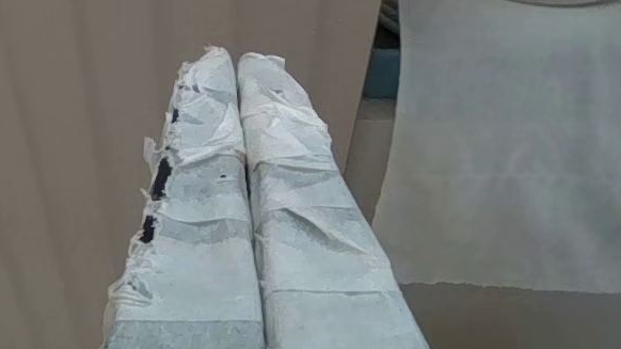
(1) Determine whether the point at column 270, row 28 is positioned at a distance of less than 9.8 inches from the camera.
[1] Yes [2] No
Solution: [2]
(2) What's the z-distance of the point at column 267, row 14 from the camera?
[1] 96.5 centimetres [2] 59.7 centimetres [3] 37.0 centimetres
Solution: [3]
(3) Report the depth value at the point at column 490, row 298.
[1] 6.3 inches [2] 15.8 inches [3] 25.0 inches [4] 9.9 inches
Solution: [3]
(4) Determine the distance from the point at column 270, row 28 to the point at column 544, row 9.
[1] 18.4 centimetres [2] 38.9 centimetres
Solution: [1]
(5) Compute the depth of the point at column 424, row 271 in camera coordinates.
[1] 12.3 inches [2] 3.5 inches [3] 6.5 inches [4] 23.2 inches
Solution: [4]
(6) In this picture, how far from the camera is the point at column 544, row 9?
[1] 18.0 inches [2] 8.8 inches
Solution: [1]
